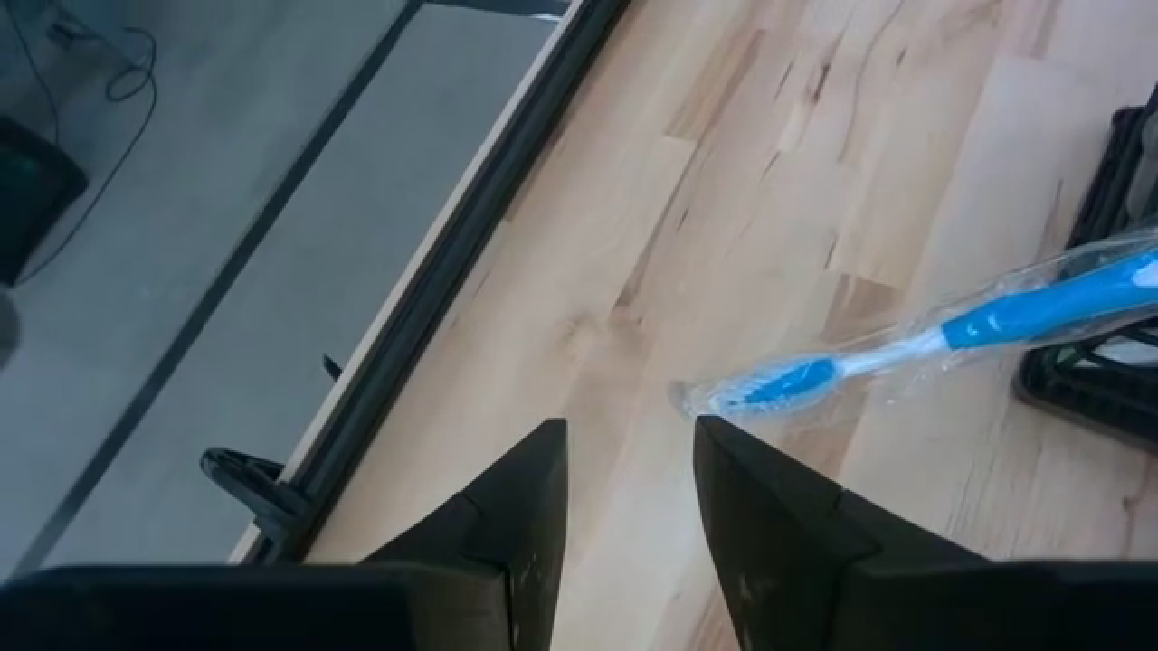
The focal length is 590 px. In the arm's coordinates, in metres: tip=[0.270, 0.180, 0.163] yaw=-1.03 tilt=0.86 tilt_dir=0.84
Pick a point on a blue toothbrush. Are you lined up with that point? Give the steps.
Blue toothbrush: pixel (789, 386)
Spot straight below the gripper: (734, 543)
Error right in the image ≈ 0.030 m
Error up in the image ≈ 0.018 m
Image right, in the arm's axes = (cos(yaw), sin(yaw)) = (cos(-1.03), sin(-1.03)) = (0.515, -0.857)
Image up, in the arm's axes = (-sin(yaw), cos(yaw)) = (0.857, 0.515)
Move = error right * image right + error up * image up = 0.030 * (0.515, -0.857) + 0.018 * (0.857, 0.515) = (0.031, -0.016) m
Target = tip + move = (0.270, 0.180) + (0.031, -0.016) = (0.301, 0.164) m
Length of the move = sqrt(0.031^2 + (-0.016)^2) = 0.035 m
Lined up (within 0.02 m)? 0.035 >= 0.02, so no
